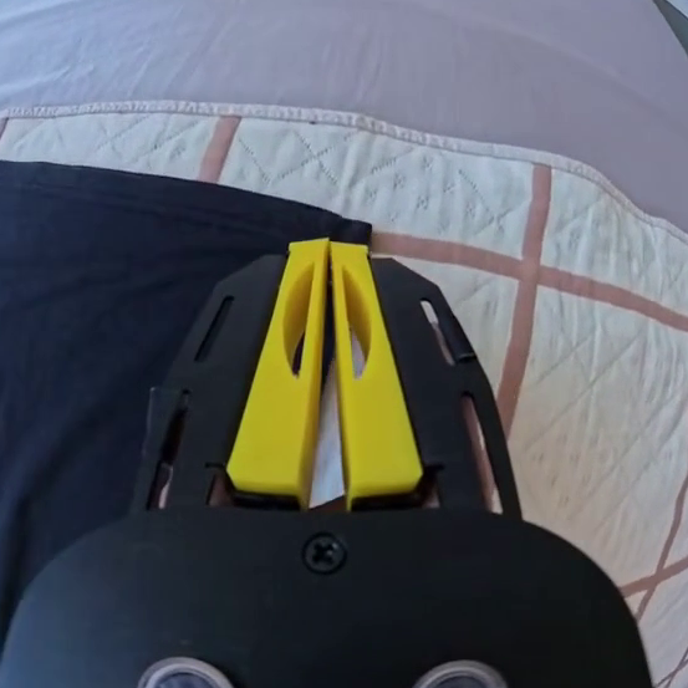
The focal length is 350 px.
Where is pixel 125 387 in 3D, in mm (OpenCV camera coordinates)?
(-103, 24, 146)

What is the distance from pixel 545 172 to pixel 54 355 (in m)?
0.292

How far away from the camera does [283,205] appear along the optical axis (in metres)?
0.160

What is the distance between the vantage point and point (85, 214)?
15.0 cm

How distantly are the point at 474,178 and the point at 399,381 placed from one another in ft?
0.488

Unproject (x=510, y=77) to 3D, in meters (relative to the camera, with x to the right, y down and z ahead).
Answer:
(0.126, -0.189, 0.189)

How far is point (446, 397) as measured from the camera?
75mm

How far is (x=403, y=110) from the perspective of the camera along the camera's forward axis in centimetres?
17.6

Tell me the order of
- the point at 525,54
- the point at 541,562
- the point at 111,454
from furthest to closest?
the point at 525,54, the point at 111,454, the point at 541,562

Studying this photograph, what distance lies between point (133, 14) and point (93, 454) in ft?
1.070

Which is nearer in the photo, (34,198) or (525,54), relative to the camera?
(34,198)

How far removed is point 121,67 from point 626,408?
404 mm

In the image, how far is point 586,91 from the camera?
0.647 feet

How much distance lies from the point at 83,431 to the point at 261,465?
137mm

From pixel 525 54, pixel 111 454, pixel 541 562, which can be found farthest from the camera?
pixel 525 54

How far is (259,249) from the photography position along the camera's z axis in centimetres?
15.7

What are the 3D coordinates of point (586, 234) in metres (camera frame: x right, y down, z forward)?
(0.147, -0.060, 0.172)

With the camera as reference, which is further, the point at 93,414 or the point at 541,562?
the point at 93,414

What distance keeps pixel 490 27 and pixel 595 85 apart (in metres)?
0.107

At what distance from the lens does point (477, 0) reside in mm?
197

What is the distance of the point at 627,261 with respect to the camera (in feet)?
0.582

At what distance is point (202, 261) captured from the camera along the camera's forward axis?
0.154 meters

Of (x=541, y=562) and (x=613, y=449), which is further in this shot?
(x=613, y=449)
